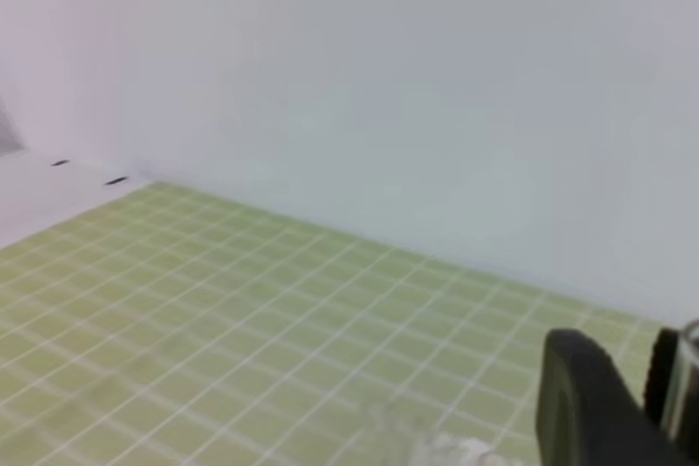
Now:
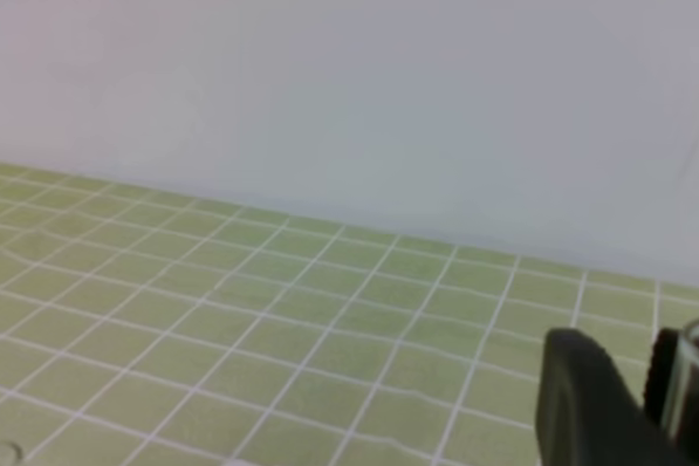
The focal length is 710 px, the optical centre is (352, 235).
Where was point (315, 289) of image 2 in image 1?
[482, 328]
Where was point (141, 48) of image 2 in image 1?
[364, 139]
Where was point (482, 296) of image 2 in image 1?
[609, 346]
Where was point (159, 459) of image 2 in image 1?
[386, 429]
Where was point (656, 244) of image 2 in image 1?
out of view
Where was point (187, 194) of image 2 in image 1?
[384, 244]
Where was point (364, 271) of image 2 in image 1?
[519, 317]
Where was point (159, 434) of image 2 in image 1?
[384, 414]
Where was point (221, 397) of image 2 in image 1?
[421, 395]
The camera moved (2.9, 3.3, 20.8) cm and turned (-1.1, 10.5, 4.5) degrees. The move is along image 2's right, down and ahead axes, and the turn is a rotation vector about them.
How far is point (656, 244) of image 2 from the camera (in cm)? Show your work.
Match in image 1: out of view, so can't triangulate
Depth by eye ≈ 49.7 cm
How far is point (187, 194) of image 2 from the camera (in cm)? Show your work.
Match in image 1: (384, 244)
Lens distortion: small
With the camera's turn undone = (384, 244) rotated by (1.1, -10.5, -4.5) degrees = (253, 233)
Parallax in x = 253 − 187 = 66 px
Pixels from centre = 253 − 352 = -99 px
Depth = (focal length × move right − pixels from centre × move ahead) ÷ parallax = (710 × 2.9 − (-99) × 20.8) ÷ 66 = (2059 − (-2059.2)) ÷ 66 = 4118.2 ÷ 66 = 62.4 cm
